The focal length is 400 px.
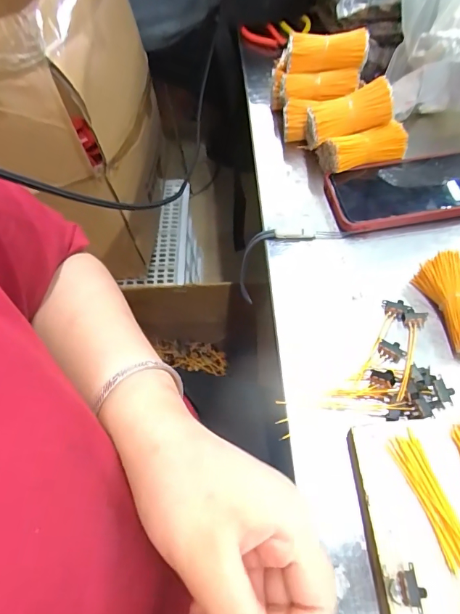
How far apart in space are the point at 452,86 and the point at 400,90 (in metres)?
0.050

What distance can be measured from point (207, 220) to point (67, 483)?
1.368m

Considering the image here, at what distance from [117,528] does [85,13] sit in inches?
26.94

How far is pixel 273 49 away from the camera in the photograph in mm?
571

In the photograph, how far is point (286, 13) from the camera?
0.601 m

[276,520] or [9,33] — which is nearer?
[276,520]

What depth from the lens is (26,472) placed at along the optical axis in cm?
16.7

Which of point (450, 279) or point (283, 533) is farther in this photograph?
point (450, 279)

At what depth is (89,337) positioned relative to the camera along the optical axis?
0.270 m

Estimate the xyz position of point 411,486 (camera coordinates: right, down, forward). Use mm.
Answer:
(110, 108, 244)

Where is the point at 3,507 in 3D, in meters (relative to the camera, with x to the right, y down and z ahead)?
(-0.086, 0.076, 0.154)

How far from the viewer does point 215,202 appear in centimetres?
148.3

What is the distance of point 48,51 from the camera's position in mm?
534

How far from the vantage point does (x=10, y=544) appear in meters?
0.152

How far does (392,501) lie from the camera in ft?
0.797

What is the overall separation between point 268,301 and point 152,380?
2.025 feet

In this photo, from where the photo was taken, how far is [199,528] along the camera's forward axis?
17.9 centimetres

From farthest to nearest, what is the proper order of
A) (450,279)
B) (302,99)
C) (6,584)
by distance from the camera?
1. (302,99)
2. (450,279)
3. (6,584)

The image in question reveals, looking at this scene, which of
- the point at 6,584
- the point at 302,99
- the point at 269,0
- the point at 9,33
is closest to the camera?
the point at 6,584

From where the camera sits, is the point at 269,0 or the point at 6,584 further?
the point at 269,0

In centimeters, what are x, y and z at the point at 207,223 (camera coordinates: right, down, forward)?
(-8.2, -30.6, 149.0)

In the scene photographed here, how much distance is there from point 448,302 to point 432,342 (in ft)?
0.114

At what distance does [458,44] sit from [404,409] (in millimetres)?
366
